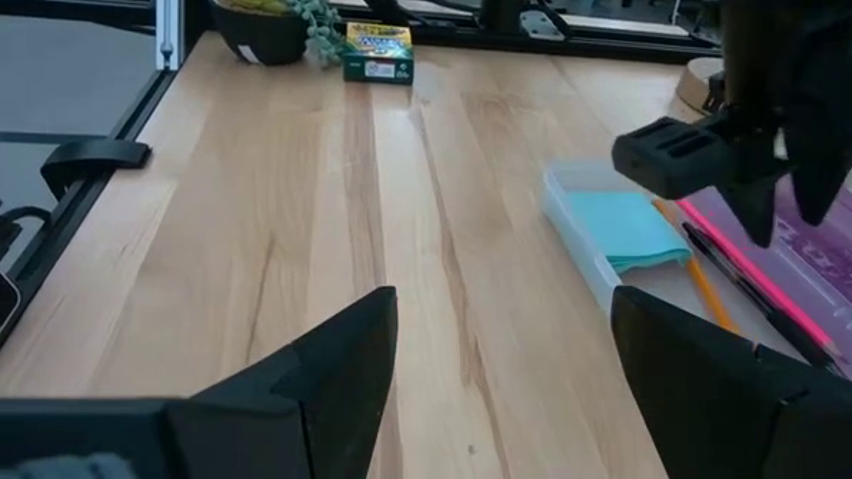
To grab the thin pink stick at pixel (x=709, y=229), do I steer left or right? Should be right.
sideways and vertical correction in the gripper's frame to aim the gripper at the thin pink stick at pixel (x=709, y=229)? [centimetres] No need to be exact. The gripper should go 17 cm to the right and 7 cm down.
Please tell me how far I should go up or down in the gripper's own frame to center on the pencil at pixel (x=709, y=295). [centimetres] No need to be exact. The gripper's vertical error to the pencil at pixel (x=709, y=295), expressed in its own frame, is 9 cm down.
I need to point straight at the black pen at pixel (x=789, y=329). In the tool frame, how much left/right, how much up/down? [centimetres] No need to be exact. The alignment correction needed for the black pen at pixel (x=789, y=329) in the gripper frame is 19 cm to the right and 10 cm down.
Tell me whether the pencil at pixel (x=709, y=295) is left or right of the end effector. Right for the pencil at pixel (x=709, y=295).
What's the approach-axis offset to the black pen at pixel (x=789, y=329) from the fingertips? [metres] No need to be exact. Close to 0.14 m.
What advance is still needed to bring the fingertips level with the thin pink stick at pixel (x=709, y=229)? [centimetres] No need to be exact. 22 cm along the approach axis.
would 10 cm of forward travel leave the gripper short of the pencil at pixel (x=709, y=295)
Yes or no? yes
